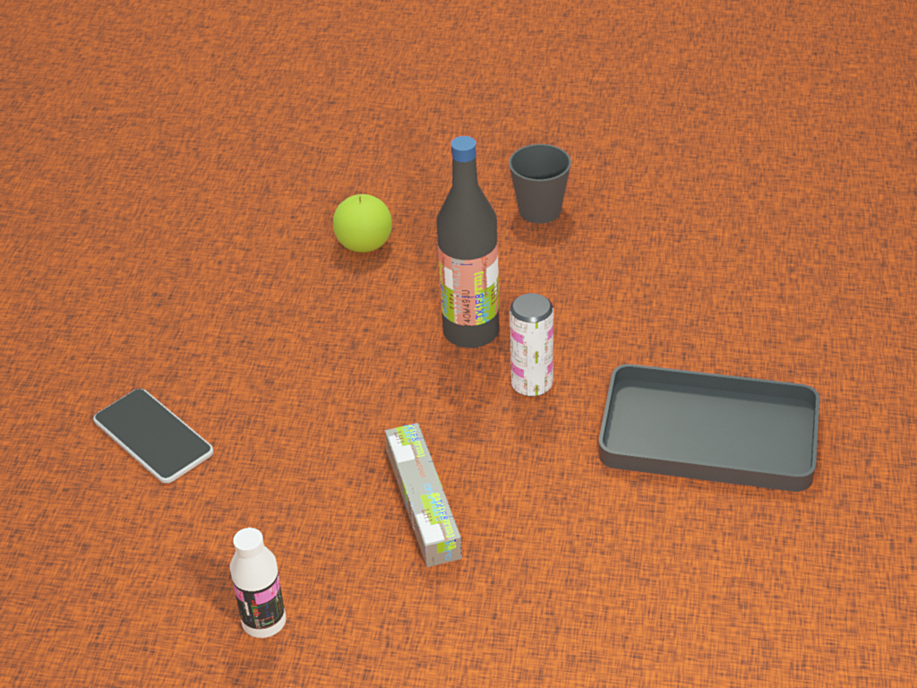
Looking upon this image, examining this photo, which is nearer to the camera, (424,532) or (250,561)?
(250,561)

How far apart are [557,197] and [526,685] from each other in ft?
2.61

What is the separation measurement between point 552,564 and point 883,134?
982 mm

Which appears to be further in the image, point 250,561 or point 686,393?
point 686,393

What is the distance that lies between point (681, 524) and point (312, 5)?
1304mm

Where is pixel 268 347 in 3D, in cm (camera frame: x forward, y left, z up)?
(206.1, 25.3, -0.4)

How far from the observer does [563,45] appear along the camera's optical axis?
2580mm

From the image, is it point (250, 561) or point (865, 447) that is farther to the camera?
point (865, 447)

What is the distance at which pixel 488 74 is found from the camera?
252.3 centimetres

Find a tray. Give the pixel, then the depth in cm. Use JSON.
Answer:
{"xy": [710, 427], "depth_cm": 191.8}

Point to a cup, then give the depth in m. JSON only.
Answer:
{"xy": [540, 181], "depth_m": 2.166}

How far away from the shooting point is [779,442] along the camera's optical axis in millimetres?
1895

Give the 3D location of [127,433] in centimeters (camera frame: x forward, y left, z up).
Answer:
(194.1, 41.4, -11.1)

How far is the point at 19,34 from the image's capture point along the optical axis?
2.67m

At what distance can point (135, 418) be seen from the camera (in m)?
1.96

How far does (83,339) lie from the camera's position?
2.08 m

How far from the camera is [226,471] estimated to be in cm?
189.8

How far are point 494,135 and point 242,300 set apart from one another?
0.51 metres

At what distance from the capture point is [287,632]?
1.72m
